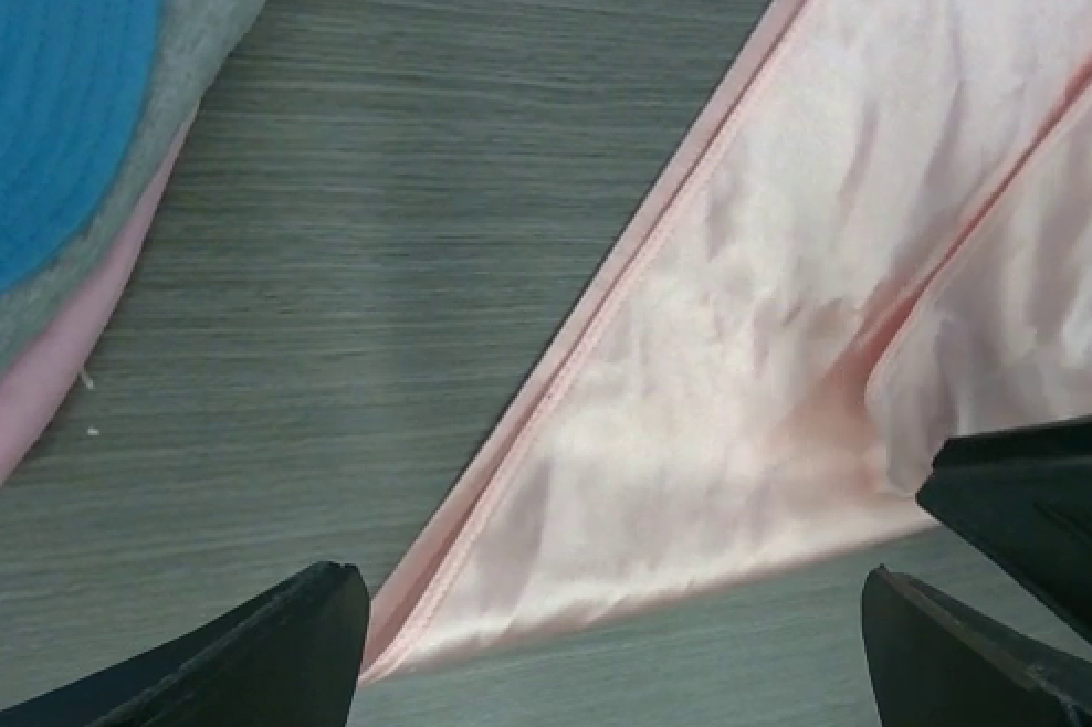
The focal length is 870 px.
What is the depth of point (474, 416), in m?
0.300
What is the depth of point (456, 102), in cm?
28.5
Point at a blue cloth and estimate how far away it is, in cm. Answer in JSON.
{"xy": [38, 32], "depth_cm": 20.8}
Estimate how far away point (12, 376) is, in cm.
23.4
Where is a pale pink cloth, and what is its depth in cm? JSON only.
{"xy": [942, 215], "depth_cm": 35.5}
